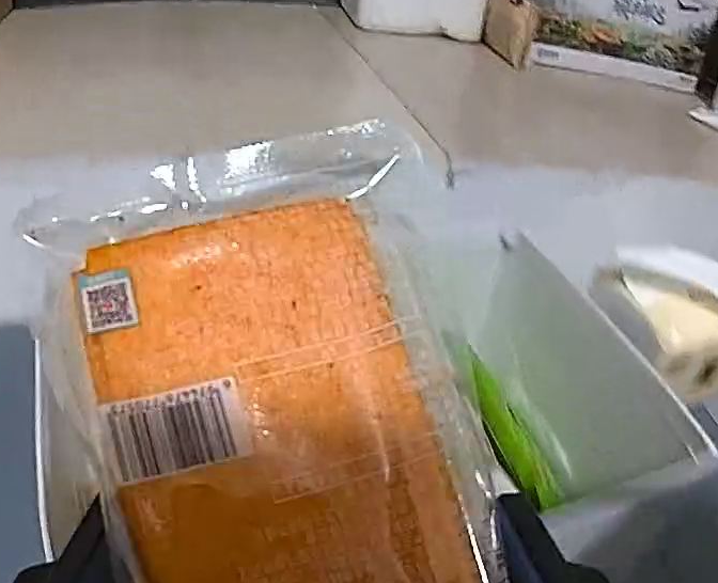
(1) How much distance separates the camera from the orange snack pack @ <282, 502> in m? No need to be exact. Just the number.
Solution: 0.10
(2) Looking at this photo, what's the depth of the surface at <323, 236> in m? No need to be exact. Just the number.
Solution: 0.12
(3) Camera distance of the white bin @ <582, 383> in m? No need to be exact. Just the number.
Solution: 0.36
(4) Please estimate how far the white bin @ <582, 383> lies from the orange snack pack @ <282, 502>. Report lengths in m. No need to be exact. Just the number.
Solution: 0.30
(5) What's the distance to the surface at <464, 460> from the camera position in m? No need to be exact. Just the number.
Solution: 0.11
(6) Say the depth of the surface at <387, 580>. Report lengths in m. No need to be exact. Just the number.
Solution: 0.10
